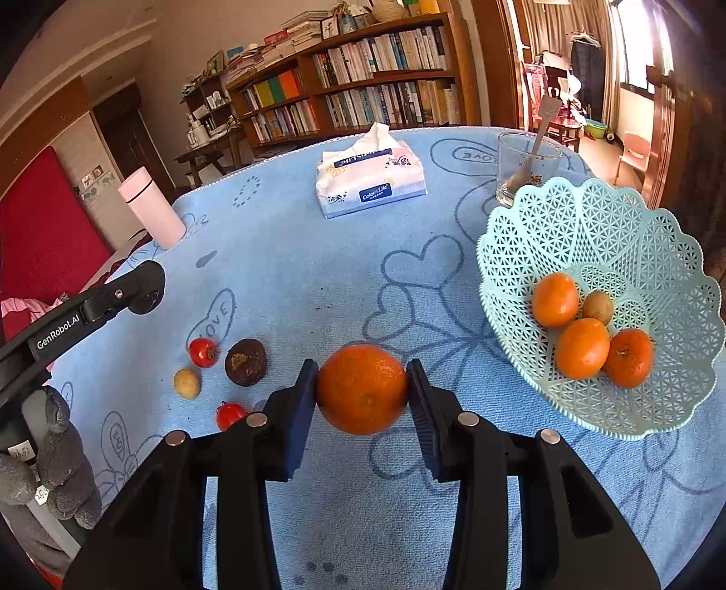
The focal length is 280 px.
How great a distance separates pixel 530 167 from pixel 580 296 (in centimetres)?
13.4

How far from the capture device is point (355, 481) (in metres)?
0.143

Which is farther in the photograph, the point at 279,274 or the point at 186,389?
the point at 279,274

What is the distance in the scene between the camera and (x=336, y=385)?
0.342 feet

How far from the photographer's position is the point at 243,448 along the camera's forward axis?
0.205 feet

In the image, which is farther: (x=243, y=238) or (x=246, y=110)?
(x=246, y=110)

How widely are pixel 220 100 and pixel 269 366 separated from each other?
2584 millimetres

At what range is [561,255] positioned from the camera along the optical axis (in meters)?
0.195

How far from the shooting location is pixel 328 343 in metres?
0.215

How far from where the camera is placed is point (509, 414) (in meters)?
0.145

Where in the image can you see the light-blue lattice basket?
(645,236)

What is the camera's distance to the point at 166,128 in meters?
2.968

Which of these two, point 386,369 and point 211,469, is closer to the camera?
point 211,469

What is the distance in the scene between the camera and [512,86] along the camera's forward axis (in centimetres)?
81.4

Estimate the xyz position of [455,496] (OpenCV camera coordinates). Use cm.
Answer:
(5.5, 11.3, 12.2)

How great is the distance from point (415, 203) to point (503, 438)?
0.934 feet

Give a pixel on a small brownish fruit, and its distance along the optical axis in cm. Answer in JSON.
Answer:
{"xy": [598, 307], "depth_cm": 13.9}

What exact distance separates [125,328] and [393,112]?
1338mm

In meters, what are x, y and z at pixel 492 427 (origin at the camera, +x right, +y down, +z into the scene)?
(0.039, 0.038, 0.068)
